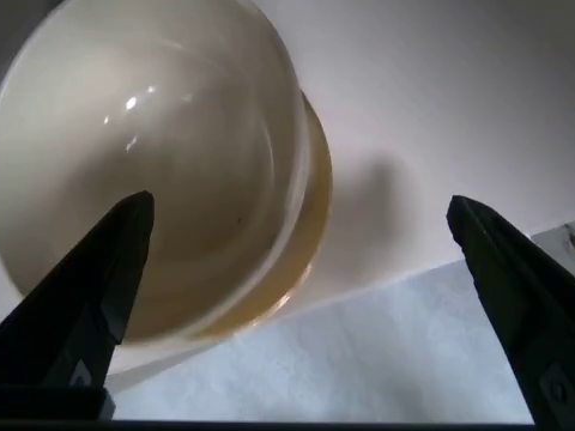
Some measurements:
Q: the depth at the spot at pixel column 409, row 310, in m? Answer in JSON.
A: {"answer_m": 0.532}
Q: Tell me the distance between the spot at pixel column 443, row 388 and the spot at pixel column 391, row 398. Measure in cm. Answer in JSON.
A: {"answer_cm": 7.2}
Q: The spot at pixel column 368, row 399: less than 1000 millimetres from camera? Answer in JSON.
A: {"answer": true}
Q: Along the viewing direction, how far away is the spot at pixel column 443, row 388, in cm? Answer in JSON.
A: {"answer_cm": 51.7}
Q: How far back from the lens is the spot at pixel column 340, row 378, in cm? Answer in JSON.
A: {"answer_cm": 57.6}
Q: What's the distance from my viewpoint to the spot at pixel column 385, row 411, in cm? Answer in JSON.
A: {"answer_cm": 55.0}
